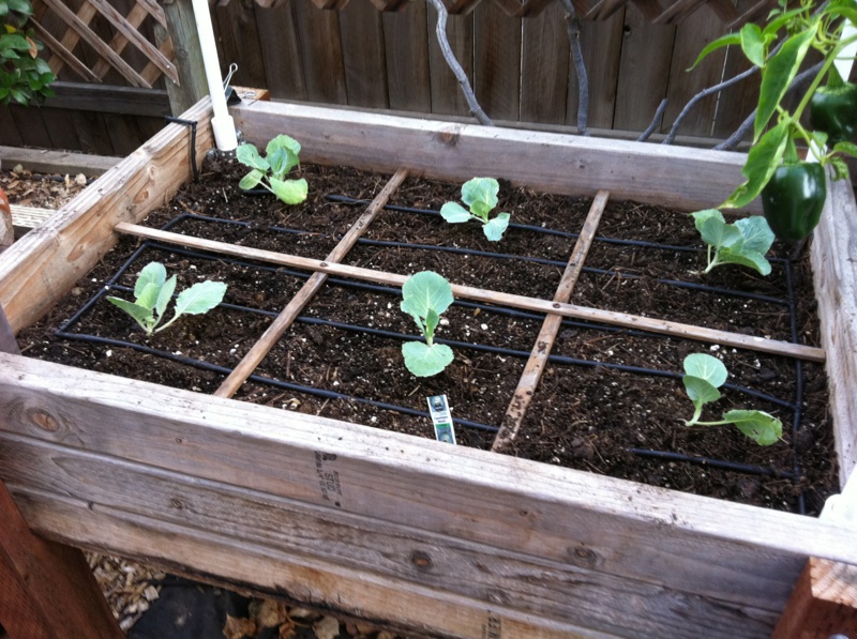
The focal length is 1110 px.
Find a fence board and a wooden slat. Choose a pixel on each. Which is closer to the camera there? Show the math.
Fence board: pixel (695, 77), depth ≈ 294.5 cm
Wooden slat: pixel (491, 298), depth ≈ 184.8 cm
Depths: 184.8 < 294.5
Closer: wooden slat
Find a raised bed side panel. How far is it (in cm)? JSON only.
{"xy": [500, 153], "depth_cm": 211.0}
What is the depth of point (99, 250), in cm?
198.9
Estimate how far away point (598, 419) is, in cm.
164.0
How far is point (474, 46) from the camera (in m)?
3.133
